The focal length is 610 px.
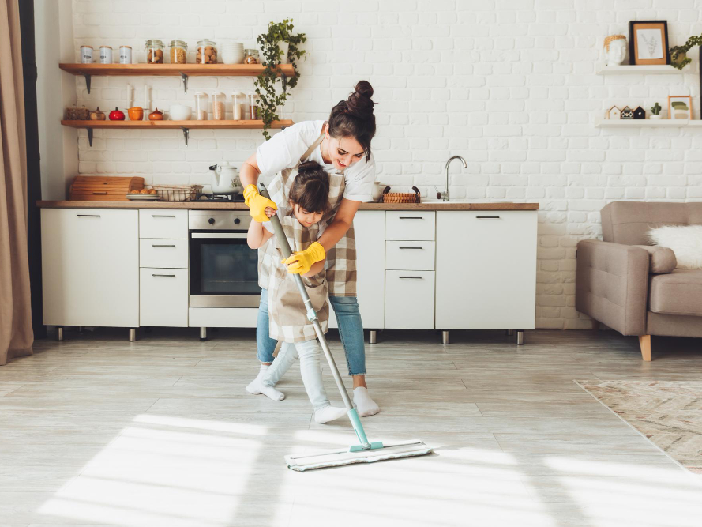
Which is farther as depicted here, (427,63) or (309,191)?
(427,63)

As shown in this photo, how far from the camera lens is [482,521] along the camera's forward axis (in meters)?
1.43

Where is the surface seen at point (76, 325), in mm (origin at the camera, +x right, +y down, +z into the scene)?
(-1606, 364, 3513)

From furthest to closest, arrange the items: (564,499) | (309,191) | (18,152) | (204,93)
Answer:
(204,93)
(18,152)
(309,191)
(564,499)

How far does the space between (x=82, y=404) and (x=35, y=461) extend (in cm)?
55

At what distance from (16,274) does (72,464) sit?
5.71ft

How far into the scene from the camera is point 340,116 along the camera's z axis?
1.84 m

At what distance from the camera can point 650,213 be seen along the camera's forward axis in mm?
3604

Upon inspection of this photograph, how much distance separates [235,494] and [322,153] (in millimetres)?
1109

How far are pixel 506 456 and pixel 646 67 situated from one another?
2.92 meters

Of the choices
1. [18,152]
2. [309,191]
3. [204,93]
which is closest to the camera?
[309,191]

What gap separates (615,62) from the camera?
12.2 ft

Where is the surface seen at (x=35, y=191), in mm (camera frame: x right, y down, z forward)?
(-1807, -412, 3445)

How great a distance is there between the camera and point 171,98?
12.8 ft

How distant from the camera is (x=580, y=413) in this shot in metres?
2.21

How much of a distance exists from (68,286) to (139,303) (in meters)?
0.41

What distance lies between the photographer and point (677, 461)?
179 centimetres

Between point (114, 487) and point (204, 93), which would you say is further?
point (204, 93)

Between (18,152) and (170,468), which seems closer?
(170,468)

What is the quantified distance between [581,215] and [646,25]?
121 cm

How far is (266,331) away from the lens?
239cm

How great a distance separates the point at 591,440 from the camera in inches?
76.5

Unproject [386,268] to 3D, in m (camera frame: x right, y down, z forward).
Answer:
(0.20, 0.03, 3.39)
